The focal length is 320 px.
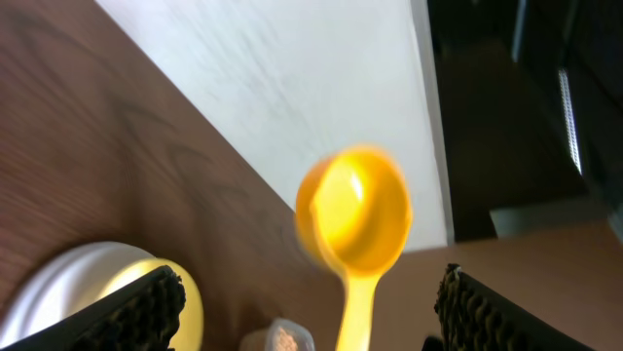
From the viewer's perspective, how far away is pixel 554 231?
0.887m

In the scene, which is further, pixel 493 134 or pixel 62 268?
pixel 493 134

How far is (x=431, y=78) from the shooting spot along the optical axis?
1.617 ft

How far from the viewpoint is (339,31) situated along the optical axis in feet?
1.376

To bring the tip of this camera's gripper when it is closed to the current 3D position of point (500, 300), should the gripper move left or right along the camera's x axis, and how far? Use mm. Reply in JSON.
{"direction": "right", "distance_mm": 45}

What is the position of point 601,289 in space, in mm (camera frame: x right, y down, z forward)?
(705, 278, 770)

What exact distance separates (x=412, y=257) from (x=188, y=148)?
2.647ft

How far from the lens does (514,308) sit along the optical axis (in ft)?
0.232

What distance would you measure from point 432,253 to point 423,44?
0.742 m

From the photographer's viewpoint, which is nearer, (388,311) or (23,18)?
(23,18)

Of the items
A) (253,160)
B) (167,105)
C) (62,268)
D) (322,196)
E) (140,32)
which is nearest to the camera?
(322,196)

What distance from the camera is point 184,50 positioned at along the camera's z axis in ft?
1.422

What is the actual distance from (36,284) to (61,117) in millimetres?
160

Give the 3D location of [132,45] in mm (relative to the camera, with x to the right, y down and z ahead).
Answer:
(-241, -173, 416)

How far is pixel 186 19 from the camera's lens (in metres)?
0.398

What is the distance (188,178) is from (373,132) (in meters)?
0.327

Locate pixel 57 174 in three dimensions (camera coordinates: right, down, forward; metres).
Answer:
(-0.244, -0.002, 0.297)

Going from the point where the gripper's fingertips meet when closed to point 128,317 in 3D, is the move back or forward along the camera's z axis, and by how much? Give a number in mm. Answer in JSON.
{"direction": "back", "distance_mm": 23}

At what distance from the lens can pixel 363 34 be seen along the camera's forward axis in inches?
16.70

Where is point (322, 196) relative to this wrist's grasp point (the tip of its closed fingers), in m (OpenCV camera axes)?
(0.005, -0.024, 0.059)

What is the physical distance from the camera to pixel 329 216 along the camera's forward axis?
6.29 inches

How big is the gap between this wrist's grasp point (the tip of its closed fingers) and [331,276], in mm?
945

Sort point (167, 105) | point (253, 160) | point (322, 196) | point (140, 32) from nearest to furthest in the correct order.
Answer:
point (322, 196)
point (140, 32)
point (167, 105)
point (253, 160)

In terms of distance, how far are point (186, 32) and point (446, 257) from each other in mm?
922

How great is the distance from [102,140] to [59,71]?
0.078 meters

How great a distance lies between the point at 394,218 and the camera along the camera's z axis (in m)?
0.168

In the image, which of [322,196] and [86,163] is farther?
[86,163]
